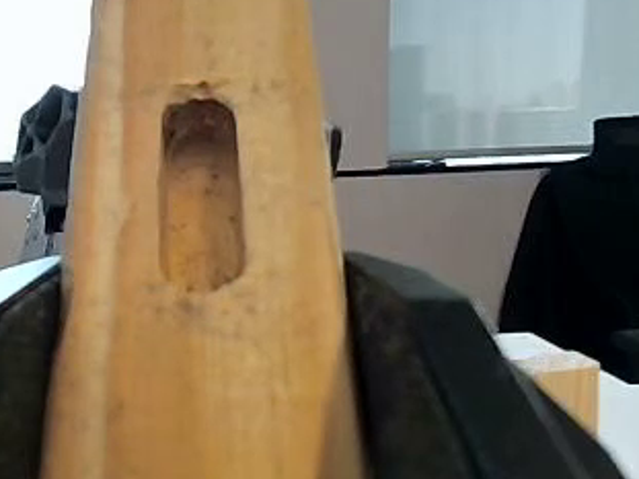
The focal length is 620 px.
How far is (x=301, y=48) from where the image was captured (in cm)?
10.4

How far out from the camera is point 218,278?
0.09m

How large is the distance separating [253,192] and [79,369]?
3.4 centimetres

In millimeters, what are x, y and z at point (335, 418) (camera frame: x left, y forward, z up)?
(-2, 79, -22)

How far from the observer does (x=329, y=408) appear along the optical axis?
79 mm

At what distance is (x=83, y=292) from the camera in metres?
0.08

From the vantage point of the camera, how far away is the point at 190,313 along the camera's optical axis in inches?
3.16

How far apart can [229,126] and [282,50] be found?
0.02m

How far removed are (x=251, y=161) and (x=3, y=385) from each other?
0.05m

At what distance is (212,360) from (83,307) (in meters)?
0.02

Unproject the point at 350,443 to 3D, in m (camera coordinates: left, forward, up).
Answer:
(-0.004, 0.079, -0.025)

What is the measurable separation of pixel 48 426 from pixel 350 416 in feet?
0.12

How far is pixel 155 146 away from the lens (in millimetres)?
92

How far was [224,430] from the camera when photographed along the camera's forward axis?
0.07m

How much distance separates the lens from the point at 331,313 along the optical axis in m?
0.08

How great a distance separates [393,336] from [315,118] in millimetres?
39

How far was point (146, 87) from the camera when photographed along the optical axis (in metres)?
0.10

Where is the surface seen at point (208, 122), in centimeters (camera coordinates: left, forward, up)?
(1.8, 9.9, 1.9)
